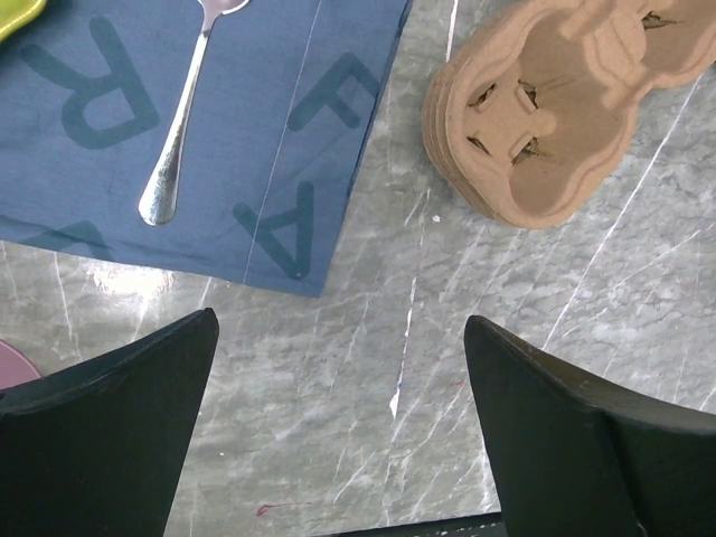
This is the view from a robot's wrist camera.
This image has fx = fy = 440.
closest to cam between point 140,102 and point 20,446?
point 20,446
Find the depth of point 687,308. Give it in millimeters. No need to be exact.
387 millimetres
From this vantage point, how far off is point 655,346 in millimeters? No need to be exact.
389 millimetres
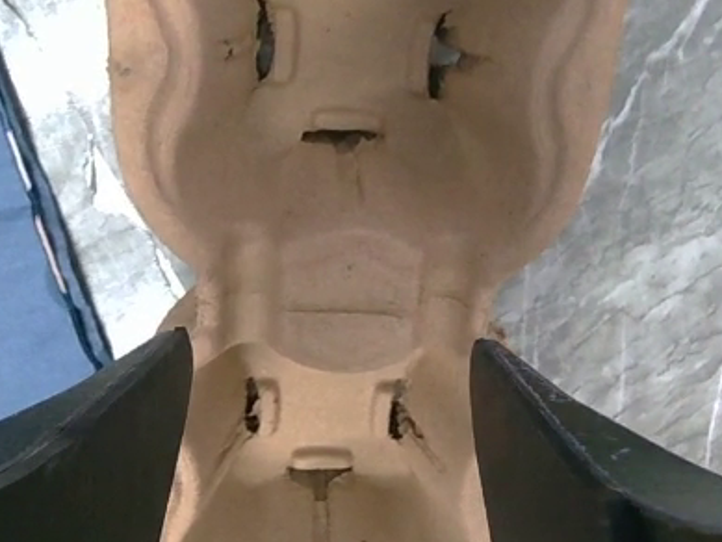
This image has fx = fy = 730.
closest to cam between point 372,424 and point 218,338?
point 218,338
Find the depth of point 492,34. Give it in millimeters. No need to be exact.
169 millimetres
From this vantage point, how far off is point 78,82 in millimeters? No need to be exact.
209 millimetres
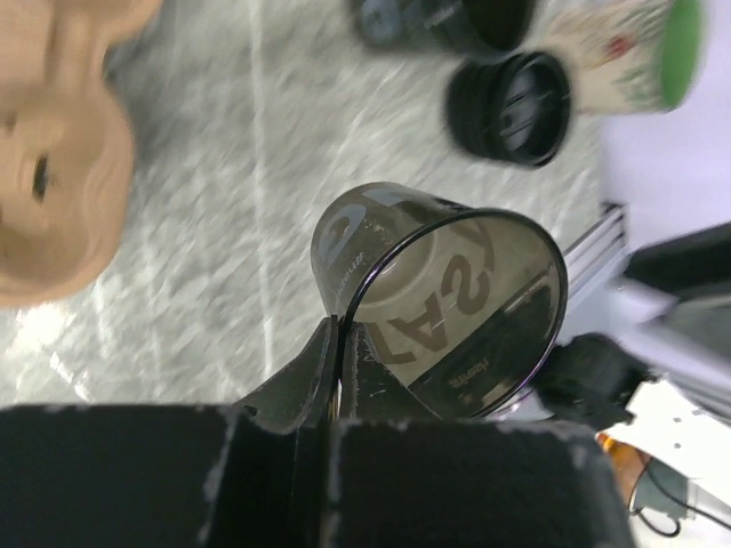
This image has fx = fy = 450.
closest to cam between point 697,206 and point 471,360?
point 471,360
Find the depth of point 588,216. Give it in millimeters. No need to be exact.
593 millimetres
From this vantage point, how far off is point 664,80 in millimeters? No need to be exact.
417 millimetres
